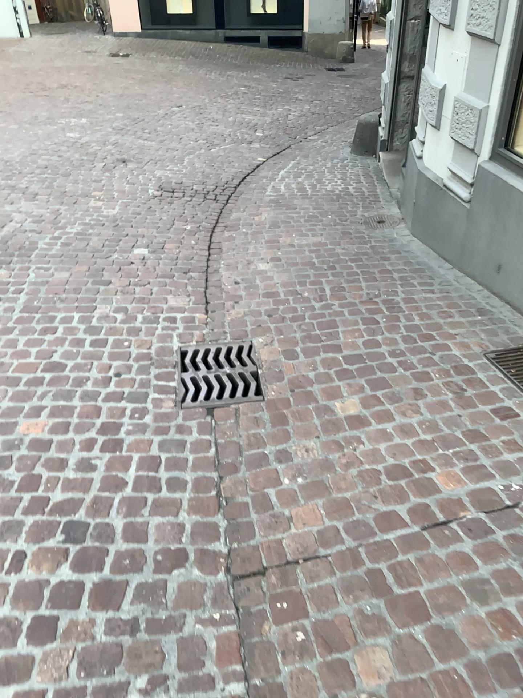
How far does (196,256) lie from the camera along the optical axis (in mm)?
3805

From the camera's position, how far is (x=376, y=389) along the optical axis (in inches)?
98.0

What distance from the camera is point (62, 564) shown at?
173 cm

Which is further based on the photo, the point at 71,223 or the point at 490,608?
the point at 71,223

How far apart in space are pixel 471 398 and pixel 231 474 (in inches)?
40.9

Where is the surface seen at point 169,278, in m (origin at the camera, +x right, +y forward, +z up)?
(-0.55, 3.52, 0.38)

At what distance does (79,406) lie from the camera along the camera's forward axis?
2.42m

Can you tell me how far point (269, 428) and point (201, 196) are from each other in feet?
9.98

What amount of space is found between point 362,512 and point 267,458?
1.39 ft

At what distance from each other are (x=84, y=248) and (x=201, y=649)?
9.58 feet

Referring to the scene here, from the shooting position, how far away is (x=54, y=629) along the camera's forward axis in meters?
1.55

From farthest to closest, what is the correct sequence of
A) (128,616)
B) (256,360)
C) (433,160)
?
1. (433,160)
2. (256,360)
3. (128,616)

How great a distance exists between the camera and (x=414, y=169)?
13.1 ft

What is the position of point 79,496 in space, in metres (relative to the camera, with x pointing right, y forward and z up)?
(-0.61, 1.97, -0.52)

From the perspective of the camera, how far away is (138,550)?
1.78 metres

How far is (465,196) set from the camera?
327cm

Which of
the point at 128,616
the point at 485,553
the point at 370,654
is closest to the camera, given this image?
the point at 370,654

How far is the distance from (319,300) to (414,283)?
23.2 inches

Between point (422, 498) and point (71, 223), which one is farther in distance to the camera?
point (71, 223)

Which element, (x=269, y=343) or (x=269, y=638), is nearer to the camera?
(x=269, y=638)

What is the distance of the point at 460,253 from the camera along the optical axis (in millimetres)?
3410

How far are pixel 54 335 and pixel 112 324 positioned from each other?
0.29m

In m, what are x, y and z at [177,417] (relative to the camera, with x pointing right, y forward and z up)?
(-0.34, 2.39, -0.31)
